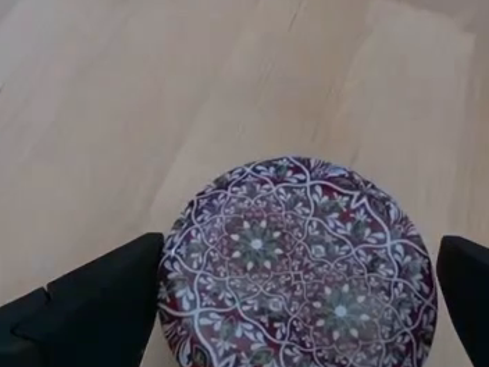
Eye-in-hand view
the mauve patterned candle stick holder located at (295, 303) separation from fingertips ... 0.7 in
